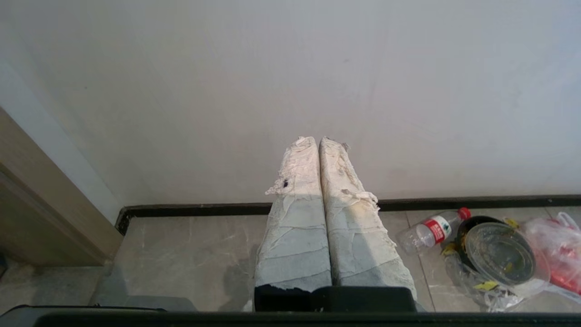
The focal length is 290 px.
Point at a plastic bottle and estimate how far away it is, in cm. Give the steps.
Location: (426, 234)
Edge pixels: (401, 246), (469, 212)
Size in pixels = √((469 − 401)² + (246 − 212)²) = 76 px
Actual size ≈ 21.0 cm
Distance = focal length × actual size ÷ size in pixels = 290 × 21.0 ÷ 76 = 80.1 cm
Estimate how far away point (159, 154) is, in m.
0.68
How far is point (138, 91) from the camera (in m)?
0.55
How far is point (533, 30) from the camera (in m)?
0.48
